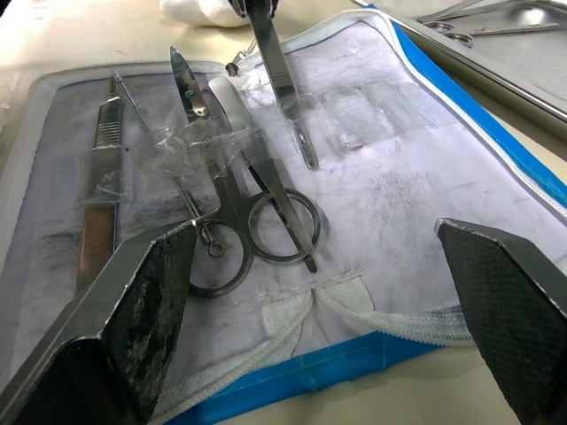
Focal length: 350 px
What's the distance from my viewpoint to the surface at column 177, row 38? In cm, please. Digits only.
21.0

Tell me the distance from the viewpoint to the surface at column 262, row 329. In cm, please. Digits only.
8.3

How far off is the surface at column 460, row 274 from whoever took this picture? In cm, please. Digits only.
8.8

